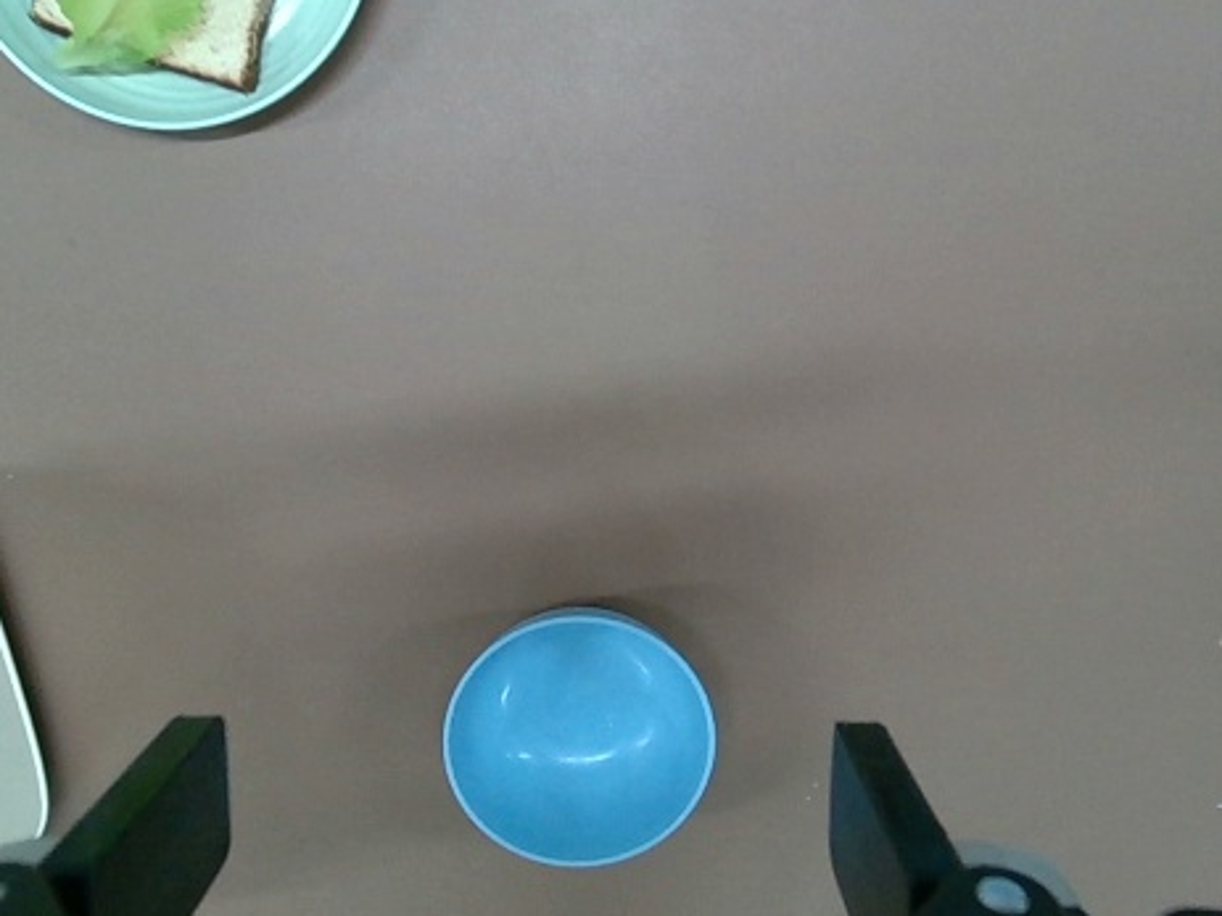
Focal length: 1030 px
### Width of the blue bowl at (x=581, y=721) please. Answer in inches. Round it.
5

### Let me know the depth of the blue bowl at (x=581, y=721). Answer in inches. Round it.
21

